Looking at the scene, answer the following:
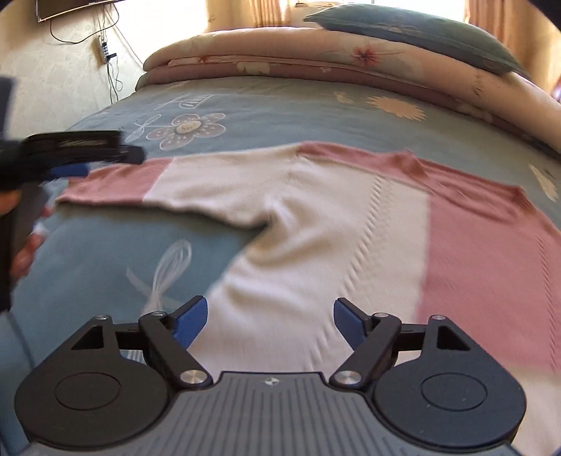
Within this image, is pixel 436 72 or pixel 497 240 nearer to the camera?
pixel 497 240

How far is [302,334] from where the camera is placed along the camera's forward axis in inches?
6.88

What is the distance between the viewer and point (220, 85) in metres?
0.703

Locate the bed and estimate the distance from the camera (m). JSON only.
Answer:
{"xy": [266, 105], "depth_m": 0.517}

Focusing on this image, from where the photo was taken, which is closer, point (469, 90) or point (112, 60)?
point (469, 90)

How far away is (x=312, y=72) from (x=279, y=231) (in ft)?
2.281

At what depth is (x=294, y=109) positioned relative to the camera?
48.2 cm

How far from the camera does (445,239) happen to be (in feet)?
0.736

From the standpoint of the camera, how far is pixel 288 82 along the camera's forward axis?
2.232ft

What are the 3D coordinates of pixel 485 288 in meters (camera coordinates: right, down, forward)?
(0.195, 0.043, 0.178)

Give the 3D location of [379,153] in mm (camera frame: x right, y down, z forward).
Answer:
(158, -130, 348)

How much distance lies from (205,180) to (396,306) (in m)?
0.245

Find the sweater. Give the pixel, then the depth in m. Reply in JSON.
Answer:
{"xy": [315, 245], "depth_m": 0.230}

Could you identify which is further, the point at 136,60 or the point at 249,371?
the point at 136,60

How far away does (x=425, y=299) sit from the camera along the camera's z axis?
0.183m

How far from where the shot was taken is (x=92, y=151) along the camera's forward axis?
145mm

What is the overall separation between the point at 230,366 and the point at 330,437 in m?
0.135

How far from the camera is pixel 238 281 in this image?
20.4cm

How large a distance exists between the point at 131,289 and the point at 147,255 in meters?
0.040
